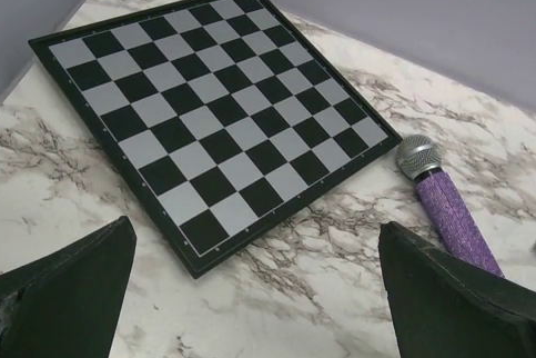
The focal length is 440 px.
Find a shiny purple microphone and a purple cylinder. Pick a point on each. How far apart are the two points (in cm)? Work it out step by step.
Shiny purple microphone: pixel (417, 152), depth ≈ 51.2 cm
Purple cylinder: pixel (442, 200), depth ≈ 49.3 cm
Offset in the image plane ≈ 5.9 cm
Depth offset = 51.2 - 49.3 = 1.9 cm
Total distance = sqrt(offset in the image plane^2 + depth offset^2) = sqrt(5.9^2 + 1.9^2) = 6.2 cm
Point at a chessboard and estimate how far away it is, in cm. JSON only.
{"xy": [222, 117], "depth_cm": 48.3}
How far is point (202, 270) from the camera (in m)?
0.387
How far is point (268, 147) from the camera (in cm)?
47.9
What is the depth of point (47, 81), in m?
0.467
